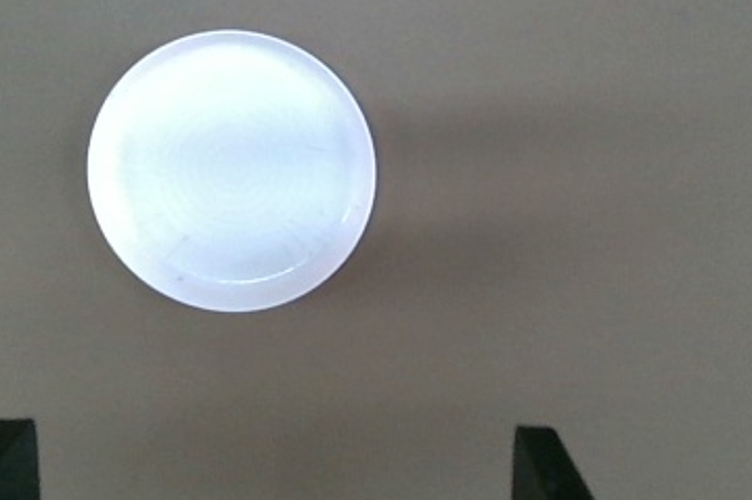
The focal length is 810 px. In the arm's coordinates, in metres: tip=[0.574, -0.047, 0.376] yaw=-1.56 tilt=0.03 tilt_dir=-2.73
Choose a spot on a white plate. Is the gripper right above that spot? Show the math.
White plate: pixel (231, 145)
Where the gripper would land: (306, 158)
Error right in the picture: about -0.049 m
Error up in the picture: about 0.009 m
Picture right, in the arm's axes = (cos(yaw), sin(yaw)) = (cos(-1.56), sin(-1.56)) = (0.011, -1.000)
Picture up, in the arm's axes = (-sin(yaw), cos(yaw)) = (1.000, 0.011)
Move = error right * picture right + error up * picture up = -0.049 * (0.011, -1.000) + 0.009 * (1.000, 0.011) = (0.008, 0.049) m
Goal = tip + move = (0.574, -0.047) + (0.008, 0.049) = (0.582, 0.002) m
Distance to move = sqrt(0.008^2 + 0.049^2) = 0.050 m
Lined up (within 0.02 m)? 0.050 >= 0.02, so no
